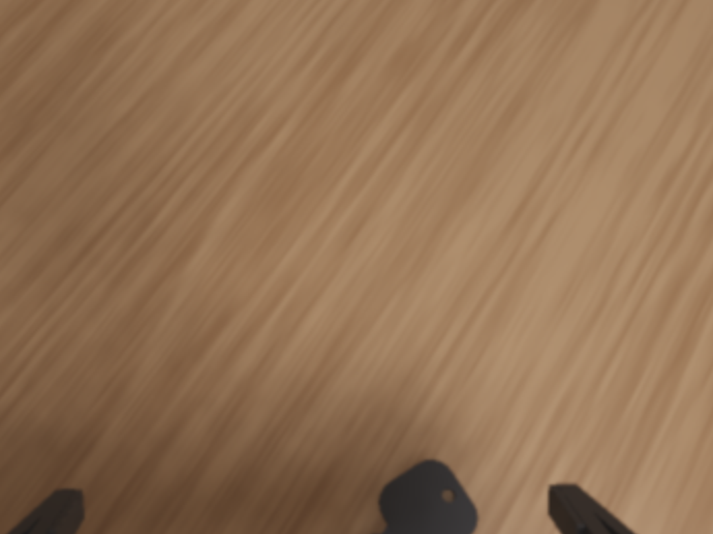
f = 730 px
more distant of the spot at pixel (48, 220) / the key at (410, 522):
the spot at pixel (48, 220)
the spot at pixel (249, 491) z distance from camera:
24 cm
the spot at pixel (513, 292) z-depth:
27 cm
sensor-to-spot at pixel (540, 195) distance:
28 cm
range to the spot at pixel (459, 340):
26 cm
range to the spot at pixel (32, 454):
24 cm
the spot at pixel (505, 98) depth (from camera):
30 cm
